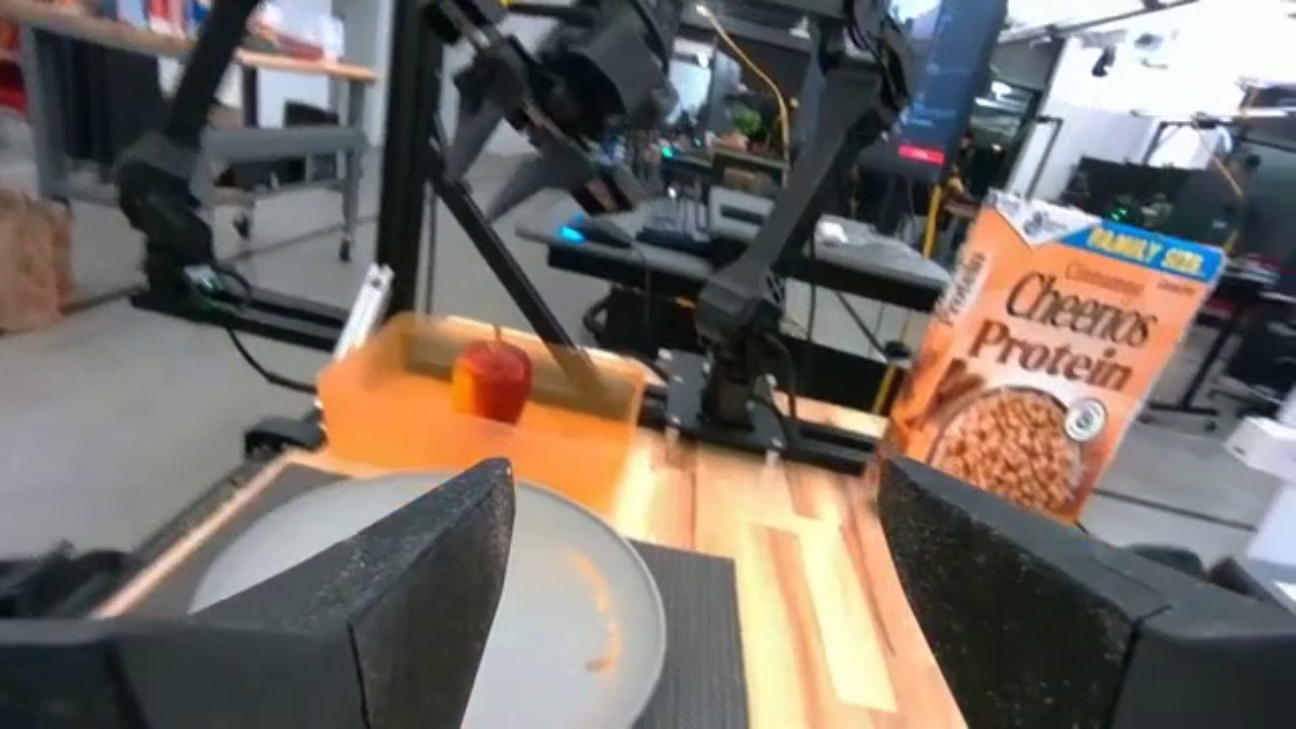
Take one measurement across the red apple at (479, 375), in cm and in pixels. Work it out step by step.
Real size ≈ 6.8 cm
Opposite edges: (452, 368), (529, 388)
Size in the image = √((529 − 452)² + (388 − 368)²) = 80 px
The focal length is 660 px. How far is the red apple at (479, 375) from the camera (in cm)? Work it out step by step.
Distance from the camera = focal length × real size ÷ size in the image = 660 × 6.8 ÷ 80 = 56.1 cm
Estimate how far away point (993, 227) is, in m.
0.528
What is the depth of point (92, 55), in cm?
254.8
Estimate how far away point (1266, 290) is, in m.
3.571
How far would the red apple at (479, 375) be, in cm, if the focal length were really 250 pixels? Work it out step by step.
Distance from the camera = focal length × real size ÷ size in the image = 250 × 6.8 ÷ 80 = 21.2 cm
